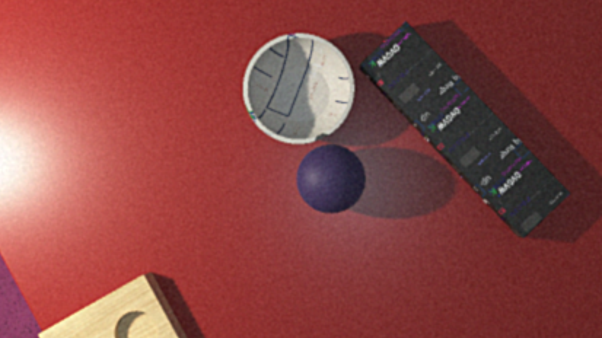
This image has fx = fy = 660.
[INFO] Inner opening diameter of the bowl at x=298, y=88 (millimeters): 83
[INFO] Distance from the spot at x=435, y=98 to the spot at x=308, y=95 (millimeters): 109
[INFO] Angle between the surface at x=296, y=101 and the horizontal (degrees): 0
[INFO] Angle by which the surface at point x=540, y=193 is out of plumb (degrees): 90
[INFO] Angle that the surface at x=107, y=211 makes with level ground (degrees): 0
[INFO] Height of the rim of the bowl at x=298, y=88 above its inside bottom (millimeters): 33
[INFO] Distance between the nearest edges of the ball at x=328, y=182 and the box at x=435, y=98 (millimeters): 54
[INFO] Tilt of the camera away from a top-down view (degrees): 5
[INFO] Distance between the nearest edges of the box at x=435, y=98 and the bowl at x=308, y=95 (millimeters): 10
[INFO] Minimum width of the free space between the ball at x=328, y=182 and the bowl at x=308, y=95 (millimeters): 5
